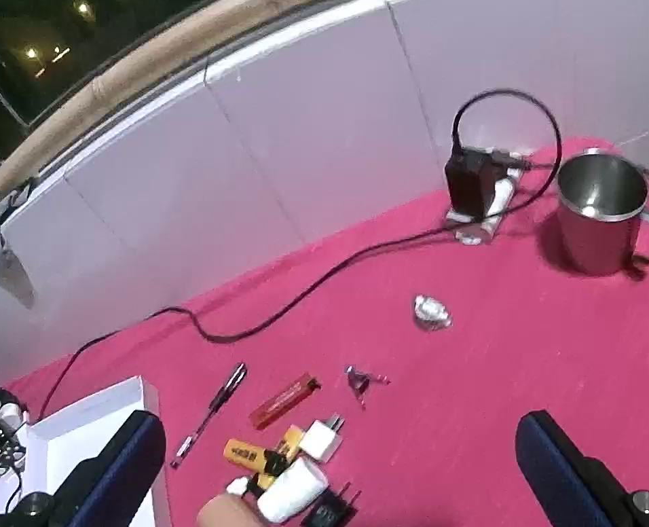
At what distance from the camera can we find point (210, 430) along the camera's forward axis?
1.386 feet

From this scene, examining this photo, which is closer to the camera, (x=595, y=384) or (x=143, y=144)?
(x=595, y=384)

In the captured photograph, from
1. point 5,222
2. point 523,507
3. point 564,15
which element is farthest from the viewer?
point 5,222

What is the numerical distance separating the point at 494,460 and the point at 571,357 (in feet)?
0.378

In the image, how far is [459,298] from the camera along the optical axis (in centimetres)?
40.6

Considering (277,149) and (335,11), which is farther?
(277,149)

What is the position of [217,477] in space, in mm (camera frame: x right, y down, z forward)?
(-113, 219, 383)

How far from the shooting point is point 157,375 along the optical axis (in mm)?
502

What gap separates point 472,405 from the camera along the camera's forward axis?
337 mm

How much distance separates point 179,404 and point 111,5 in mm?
495

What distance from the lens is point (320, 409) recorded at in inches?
15.42

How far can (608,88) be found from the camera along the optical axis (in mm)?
433

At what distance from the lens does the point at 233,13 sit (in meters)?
0.368

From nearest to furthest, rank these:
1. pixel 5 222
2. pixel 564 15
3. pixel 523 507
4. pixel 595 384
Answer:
1. pixel 523 507
2. pixel 595 384
3. pixel 564 15
4. pixel 5 222

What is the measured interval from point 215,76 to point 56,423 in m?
0.508

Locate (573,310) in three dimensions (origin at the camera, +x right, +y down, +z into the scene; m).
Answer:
(0.234, 0.042, 0.343)

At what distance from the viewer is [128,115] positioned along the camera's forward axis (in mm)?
404

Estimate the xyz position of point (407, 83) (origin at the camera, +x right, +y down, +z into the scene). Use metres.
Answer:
(0.087, -0.193, 0.414)

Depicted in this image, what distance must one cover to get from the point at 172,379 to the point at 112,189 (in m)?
0.242

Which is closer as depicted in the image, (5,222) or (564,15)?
(564,15)

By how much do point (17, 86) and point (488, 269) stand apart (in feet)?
2.076

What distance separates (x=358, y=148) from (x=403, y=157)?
5.6 centimetres

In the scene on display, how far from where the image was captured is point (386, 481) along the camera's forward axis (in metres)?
0.325
